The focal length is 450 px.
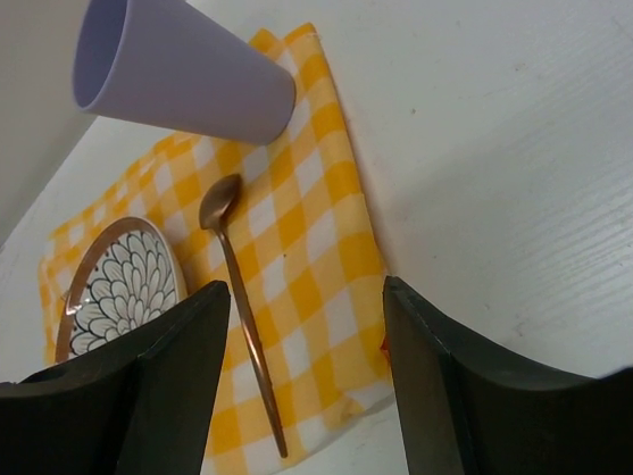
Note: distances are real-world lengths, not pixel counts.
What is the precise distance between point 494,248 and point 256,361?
16.2 centimetres

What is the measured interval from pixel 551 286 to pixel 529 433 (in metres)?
0.16

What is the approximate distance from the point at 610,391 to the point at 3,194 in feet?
2.89

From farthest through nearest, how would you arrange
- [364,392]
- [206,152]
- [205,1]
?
[205,1], [206,152], [364,392]

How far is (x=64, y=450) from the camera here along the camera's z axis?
57mm

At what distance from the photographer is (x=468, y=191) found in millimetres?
227

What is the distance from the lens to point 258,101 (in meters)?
0.30

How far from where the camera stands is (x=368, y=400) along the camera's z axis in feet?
0.73

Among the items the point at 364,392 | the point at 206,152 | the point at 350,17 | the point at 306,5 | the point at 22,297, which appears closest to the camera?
the point at 364,392

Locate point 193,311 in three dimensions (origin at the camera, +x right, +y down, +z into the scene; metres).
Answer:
(-0.030, 0.018, 0.111)

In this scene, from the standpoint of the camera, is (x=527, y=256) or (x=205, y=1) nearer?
(x=527, y=256)

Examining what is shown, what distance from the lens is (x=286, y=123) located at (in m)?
0.32

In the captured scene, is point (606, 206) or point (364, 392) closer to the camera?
point (606, 206)

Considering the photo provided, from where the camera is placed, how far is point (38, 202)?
70.4cm

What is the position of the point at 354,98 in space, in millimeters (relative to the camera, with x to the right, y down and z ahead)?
(25, -91, 293)

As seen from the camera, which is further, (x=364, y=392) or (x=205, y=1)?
(x=205, y=1)

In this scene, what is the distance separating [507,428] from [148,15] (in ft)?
0.83

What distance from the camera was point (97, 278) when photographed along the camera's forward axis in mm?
431

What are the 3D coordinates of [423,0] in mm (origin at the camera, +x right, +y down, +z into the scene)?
(66, -146, 272)

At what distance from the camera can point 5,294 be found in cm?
72.3

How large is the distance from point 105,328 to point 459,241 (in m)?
0.35

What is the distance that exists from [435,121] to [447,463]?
0.20 meters

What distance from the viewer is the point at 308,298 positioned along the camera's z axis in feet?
0.85
